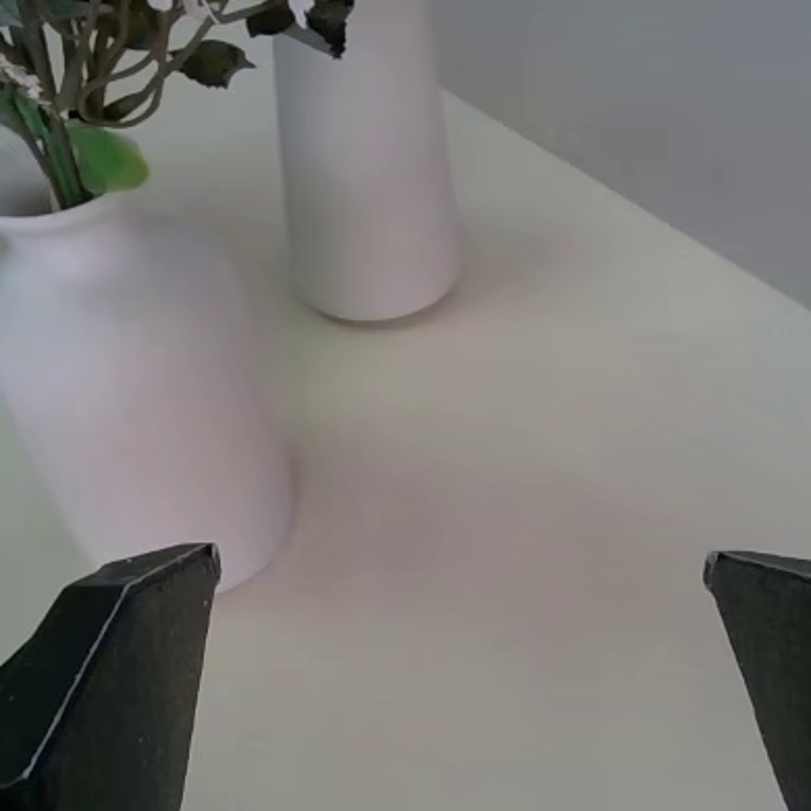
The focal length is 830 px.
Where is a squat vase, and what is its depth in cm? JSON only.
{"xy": [136, 369], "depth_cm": 21.1}
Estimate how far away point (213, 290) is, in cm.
22.9
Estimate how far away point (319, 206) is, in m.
0.339
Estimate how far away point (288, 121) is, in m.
0.323
